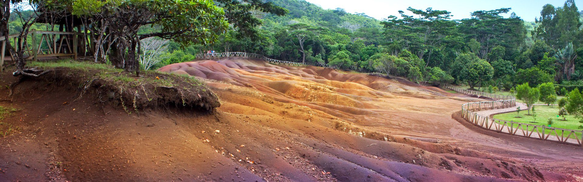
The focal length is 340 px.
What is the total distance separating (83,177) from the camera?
6.92 metres

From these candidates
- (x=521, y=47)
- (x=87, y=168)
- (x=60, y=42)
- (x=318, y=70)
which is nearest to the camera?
(x=87, y=168)

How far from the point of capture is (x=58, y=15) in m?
14.3

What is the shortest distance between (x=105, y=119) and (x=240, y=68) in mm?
39882

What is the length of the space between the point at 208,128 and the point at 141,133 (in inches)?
88.6

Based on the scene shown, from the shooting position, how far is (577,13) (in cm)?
7075

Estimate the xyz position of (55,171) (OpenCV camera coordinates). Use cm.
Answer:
(-486, 166, 705)

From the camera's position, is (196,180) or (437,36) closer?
(196,180)

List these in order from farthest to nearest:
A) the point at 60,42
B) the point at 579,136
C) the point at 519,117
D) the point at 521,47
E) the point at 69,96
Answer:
the point at 521,47 > the point at 519,117 > the point at 579,136 > the point at 60,42 > the point at 69,96

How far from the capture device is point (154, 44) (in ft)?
150

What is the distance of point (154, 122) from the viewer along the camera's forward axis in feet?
28.8

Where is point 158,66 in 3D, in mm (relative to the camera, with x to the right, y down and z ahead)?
(-18558, -3441, 47625)

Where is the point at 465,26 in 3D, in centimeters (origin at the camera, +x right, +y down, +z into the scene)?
(3712, -1374, 7325)

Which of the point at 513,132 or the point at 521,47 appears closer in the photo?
the point at 513,132

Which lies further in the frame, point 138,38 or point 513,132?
point 513,132

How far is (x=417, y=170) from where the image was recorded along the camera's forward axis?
11.3 m

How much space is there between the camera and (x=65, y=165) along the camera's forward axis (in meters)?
7.20

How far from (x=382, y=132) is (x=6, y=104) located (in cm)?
1670

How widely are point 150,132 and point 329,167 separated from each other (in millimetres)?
5139

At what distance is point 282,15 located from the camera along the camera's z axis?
70.2ft

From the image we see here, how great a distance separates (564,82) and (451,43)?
19.1m

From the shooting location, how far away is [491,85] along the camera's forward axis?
169 feet

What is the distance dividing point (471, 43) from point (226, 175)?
69948mm
